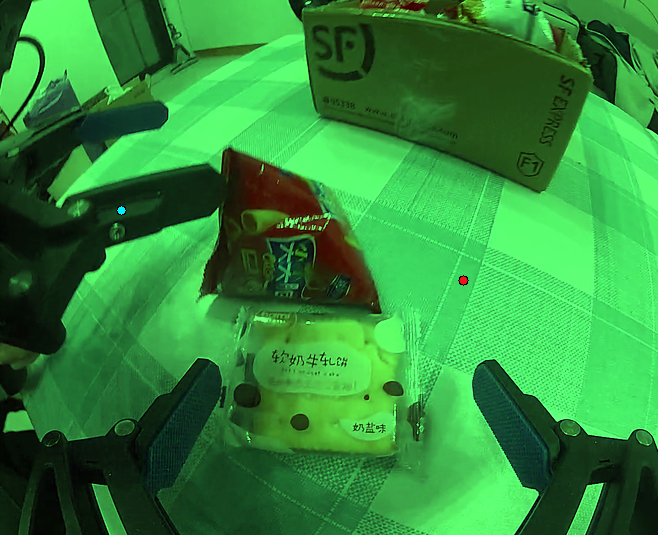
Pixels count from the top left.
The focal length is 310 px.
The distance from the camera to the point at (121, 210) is 0.065 m.
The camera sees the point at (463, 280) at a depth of 0.171 m.
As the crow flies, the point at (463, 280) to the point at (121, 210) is 0.172 m.
